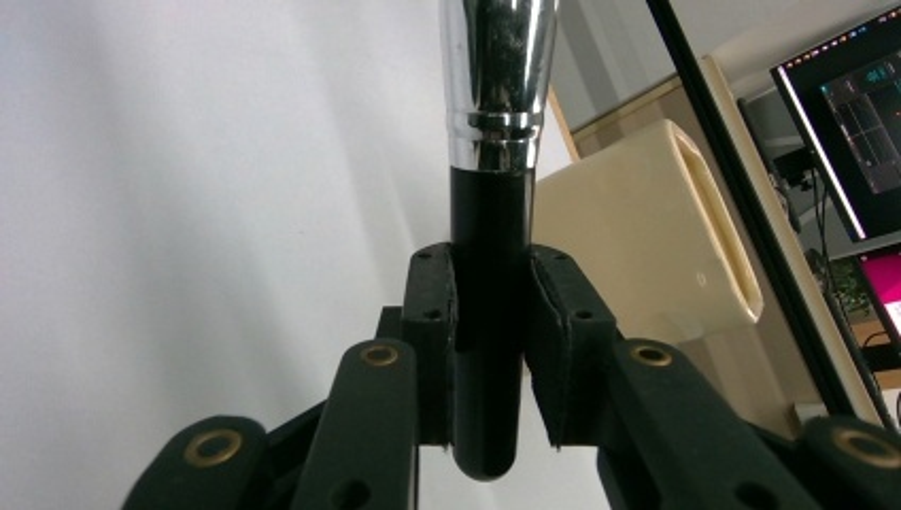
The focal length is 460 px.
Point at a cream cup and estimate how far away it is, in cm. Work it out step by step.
Position in the image: (647, 236)
Edge pixels: (597, 153), (689, 338)
Apparent span = sqrt((689 - 597)**2 + (338 - 153)**2) = 207 px
Actual span ~ 7.8 cm
Depth = focal length * actual span / apparent span = 460 * 7.8 / 207 = 17.3 cm
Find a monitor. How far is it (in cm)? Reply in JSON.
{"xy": [851, 117], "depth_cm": 132.3}
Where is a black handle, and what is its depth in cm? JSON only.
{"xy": [489, 236], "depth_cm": 8.6}
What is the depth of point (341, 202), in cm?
18.6
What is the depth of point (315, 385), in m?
0.149
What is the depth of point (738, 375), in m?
1.209
